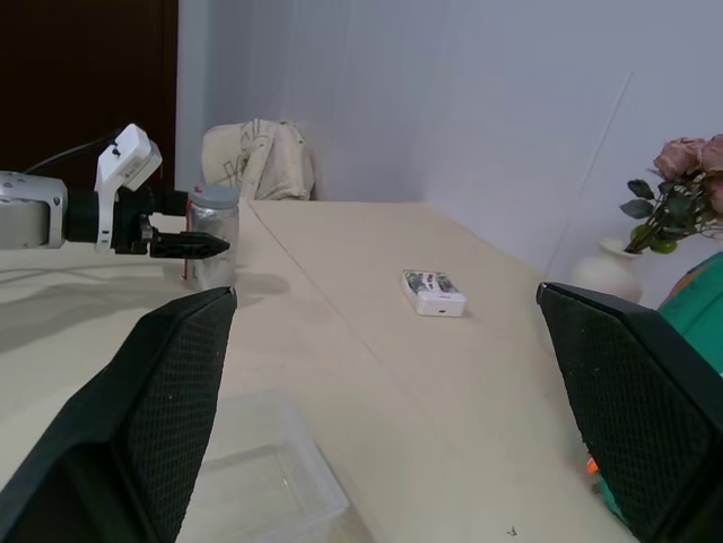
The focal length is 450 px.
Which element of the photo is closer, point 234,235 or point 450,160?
point 234,235

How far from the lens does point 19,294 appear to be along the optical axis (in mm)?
411

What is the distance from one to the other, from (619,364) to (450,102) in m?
0.896

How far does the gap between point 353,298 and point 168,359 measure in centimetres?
48.0

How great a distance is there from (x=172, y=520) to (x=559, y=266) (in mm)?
747

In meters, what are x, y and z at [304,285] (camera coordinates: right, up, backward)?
(-0.064, -0.023, -0.546)

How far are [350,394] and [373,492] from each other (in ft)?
0.319

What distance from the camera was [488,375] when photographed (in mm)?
459

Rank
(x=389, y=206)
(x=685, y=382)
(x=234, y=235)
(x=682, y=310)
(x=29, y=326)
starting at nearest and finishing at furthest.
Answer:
(x=685, y=382) < (x=682, y=310) < (x=29, y=326) < (x=234, y=235) < (x=389, y=206)

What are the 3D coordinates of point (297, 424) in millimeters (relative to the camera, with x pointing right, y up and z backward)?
(-45, -120, -338)

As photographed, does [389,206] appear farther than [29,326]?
Yes

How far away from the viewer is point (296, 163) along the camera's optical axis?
1.348 m

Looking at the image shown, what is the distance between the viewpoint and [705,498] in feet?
0.198

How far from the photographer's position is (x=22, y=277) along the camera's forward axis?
1.425ft

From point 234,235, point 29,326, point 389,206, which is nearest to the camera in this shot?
point 29,326

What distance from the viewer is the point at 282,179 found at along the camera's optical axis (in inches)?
52.77

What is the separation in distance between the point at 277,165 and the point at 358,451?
114.2 cm

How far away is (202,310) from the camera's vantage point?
82 millimetres

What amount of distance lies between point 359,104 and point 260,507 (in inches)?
40.97

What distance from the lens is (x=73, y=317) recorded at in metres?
0.401

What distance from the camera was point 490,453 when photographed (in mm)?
363

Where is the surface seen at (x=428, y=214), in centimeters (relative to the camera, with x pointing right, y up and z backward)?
(14.6, 10.5, -90.6)

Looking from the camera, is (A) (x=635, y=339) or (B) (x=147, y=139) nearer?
(A) (x=635, y=339)
